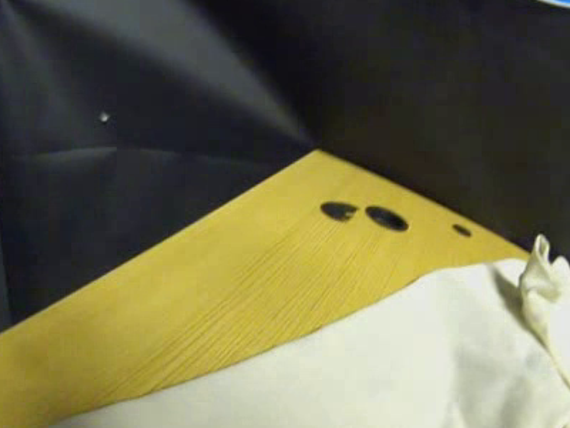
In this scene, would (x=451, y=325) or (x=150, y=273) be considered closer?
(x=150, y=273)

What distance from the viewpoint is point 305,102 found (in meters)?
0.660

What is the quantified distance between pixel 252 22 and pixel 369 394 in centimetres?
52.1

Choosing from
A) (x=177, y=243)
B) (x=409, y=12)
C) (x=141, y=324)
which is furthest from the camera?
(x=409, y=12)

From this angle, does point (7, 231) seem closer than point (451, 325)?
No

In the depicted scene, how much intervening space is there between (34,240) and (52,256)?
4.5 cm

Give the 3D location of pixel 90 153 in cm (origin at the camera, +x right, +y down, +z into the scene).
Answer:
(-26.8, -10.2, 59.7)

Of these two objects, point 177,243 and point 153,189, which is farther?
point 153,189

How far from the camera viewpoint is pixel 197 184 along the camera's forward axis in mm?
707

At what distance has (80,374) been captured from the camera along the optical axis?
216 millimetres

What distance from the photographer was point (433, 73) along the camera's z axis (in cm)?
53.6

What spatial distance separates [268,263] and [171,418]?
0.204m

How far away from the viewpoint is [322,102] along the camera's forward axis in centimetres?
64.5

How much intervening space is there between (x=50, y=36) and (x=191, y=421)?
0.553 metres

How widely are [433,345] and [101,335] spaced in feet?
0.875

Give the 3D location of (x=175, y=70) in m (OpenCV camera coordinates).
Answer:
(-0.134, -0.227, 0.599)

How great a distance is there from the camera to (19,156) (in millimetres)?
526

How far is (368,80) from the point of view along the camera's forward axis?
58.7 centimetres

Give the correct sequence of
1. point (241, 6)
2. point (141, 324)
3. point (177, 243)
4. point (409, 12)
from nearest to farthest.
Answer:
point (141, 324), point (177, 243), point (409, 12), point (241, 6)

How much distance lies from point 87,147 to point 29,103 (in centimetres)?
11.1

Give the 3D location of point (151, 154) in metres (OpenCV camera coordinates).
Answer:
(-0.195, -0.102, 0.661)

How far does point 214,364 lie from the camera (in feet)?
0.863

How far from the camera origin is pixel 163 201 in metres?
0.699
